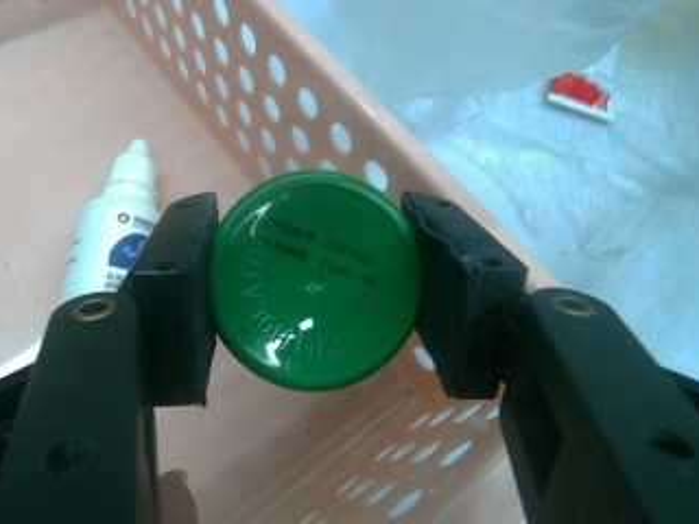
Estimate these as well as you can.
Depth estimate for the small white dropper bottle at (116, 232), please. Reply in plain English.
15.6 centimetres.
Width of the round green lid at (317, 282) please. Reply in plain English.
Looks like 3.6 centimetres.
From the camera, how far is the round green lid at (317, 282)? Reply in plain English.
Its depth is about 8.0 centimetres.
